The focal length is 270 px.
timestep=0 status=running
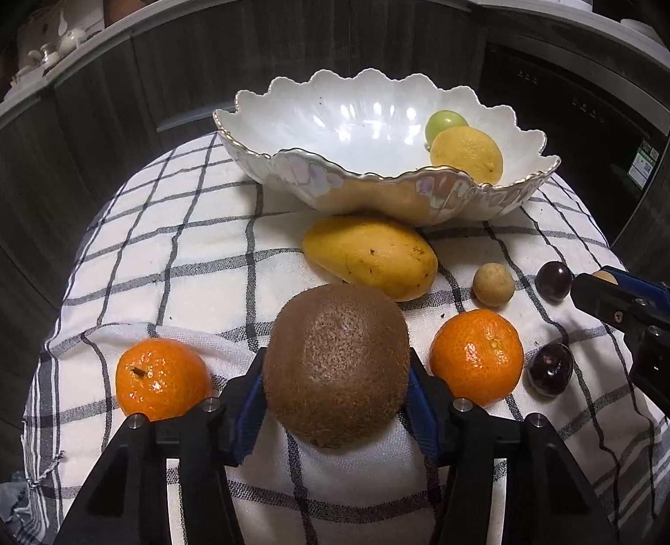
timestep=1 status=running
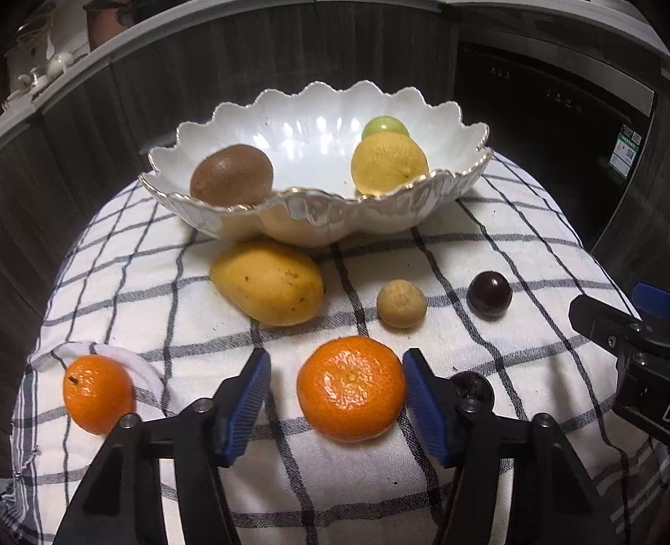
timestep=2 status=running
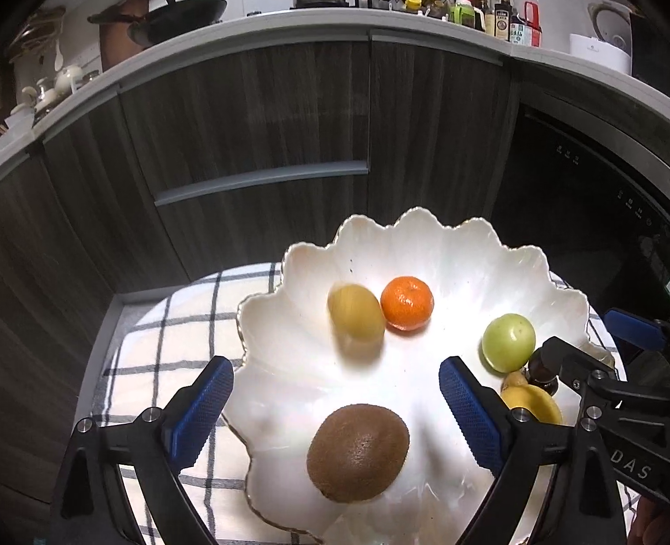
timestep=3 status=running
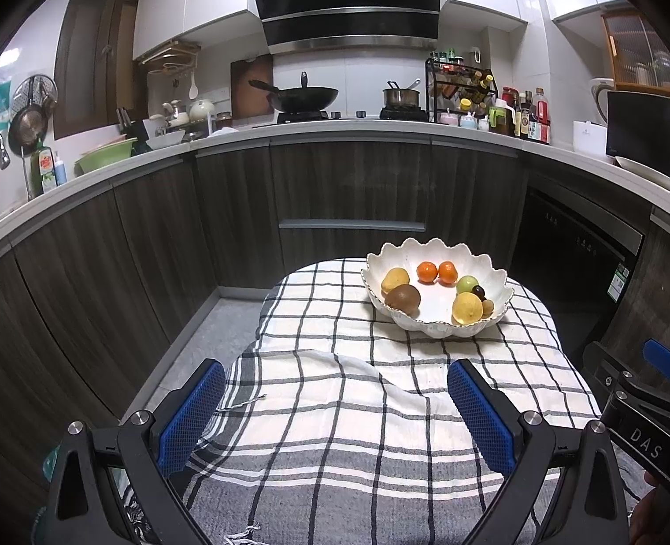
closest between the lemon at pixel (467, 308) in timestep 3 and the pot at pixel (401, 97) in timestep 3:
the lemon
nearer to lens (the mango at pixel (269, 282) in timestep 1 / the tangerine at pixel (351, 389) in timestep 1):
the tangerine
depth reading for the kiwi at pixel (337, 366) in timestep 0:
0.08 metres
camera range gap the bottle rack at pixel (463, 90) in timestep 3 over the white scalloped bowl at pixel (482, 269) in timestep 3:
0.51 metres
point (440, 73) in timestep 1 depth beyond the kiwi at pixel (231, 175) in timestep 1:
0.46 metres
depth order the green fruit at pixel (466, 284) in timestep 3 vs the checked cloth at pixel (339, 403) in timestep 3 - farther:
the green fruit
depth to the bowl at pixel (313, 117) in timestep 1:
0.30 metres
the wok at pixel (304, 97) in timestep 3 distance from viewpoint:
0.98 metres
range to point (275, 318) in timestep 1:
0.13 metres
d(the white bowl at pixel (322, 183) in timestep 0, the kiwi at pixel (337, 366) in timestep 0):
0.08 metres
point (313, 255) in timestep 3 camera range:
1.15 metres
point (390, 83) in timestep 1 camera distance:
0.65 metres
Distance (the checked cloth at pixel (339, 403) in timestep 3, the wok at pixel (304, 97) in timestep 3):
1.14 metres
